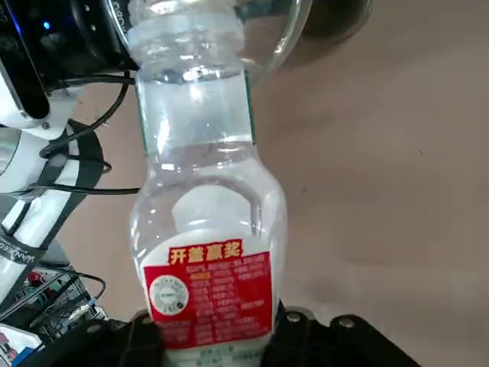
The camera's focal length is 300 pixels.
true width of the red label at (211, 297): 3.9cm
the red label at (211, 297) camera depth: 9.2cm
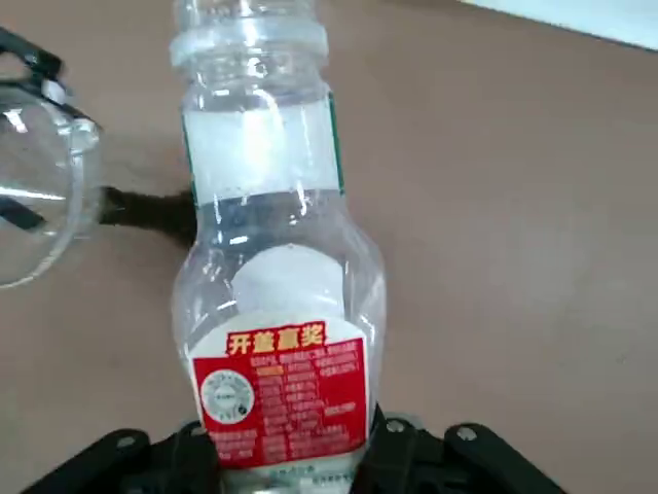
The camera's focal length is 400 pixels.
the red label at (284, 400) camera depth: 8.9cm
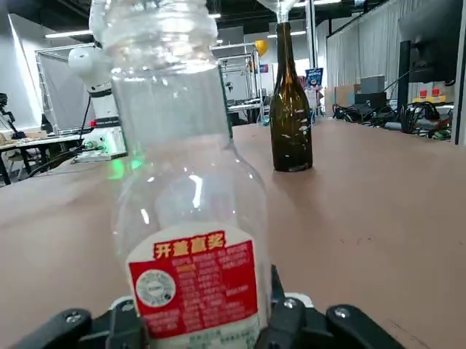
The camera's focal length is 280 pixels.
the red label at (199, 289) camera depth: 9.3cm
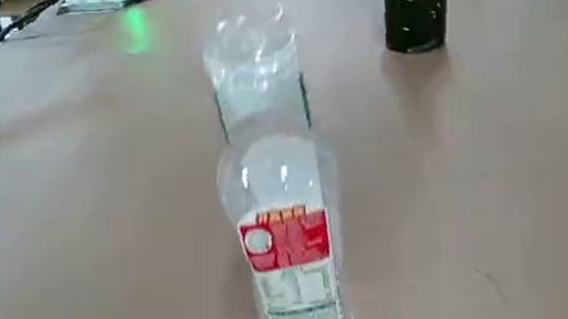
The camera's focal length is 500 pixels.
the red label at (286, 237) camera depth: 23.4cm
